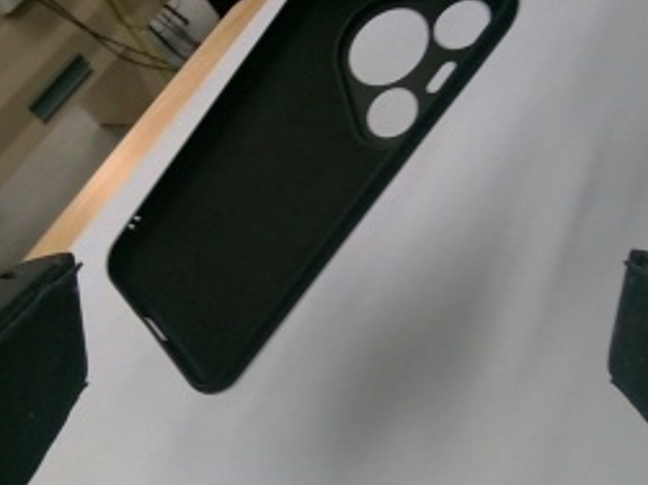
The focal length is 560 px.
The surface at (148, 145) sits 538 mm from the camera.
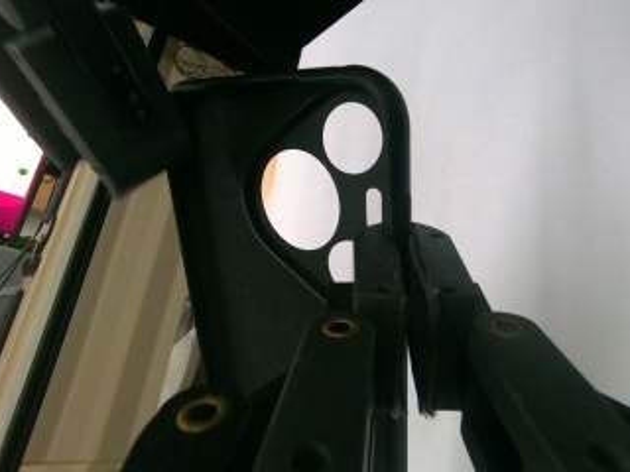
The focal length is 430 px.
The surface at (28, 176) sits 1578 mm from the camera.
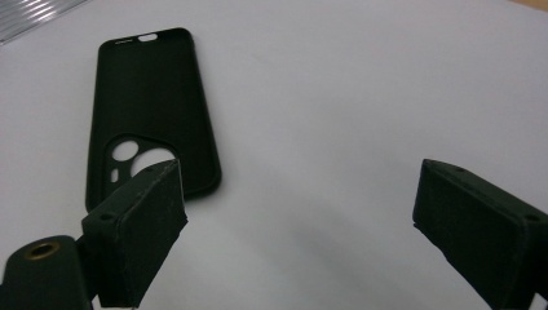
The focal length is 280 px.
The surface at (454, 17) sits 265 mm from the camera.
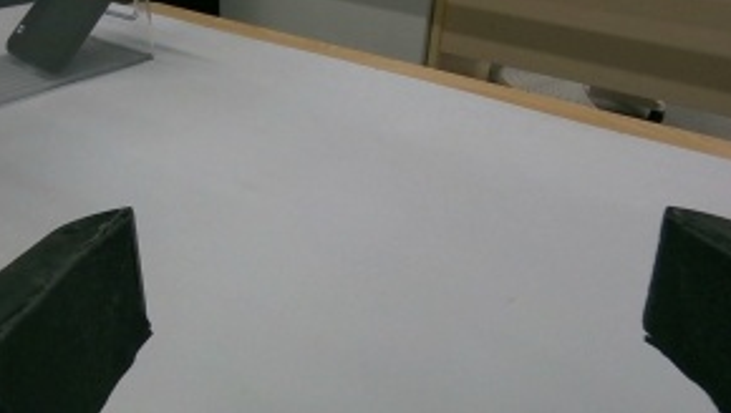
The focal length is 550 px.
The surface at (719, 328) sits 83 mm from the camera.
